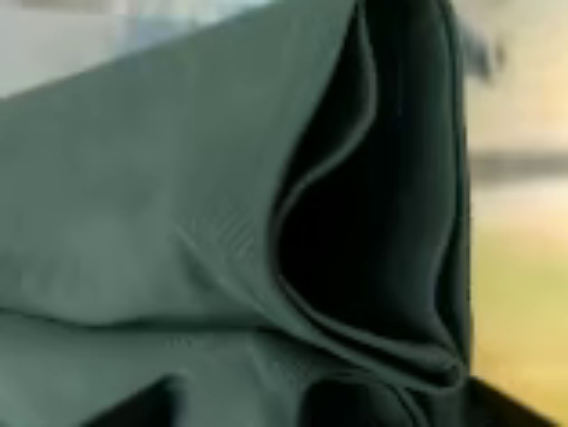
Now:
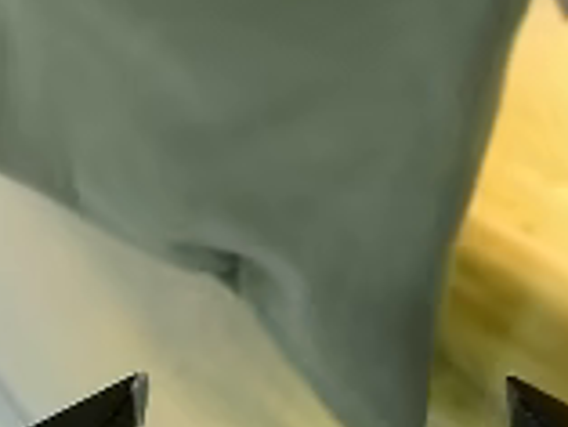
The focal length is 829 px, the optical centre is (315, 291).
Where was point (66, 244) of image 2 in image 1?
out of view
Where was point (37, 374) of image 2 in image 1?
out of view
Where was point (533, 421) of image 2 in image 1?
on the gripper
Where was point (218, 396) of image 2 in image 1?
out of view
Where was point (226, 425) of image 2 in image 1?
out of view
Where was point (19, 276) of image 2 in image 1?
out of view
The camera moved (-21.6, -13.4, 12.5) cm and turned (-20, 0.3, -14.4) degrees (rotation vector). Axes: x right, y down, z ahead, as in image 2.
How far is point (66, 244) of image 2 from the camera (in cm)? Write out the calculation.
Same point in image 1: out of view, so can't triangulate
Estimated depth ≈ 48.3 cm
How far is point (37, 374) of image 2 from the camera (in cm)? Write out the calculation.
Same point in image 1: out of view, so can't triangulate
Estimated depth ≈ 56.7 cm
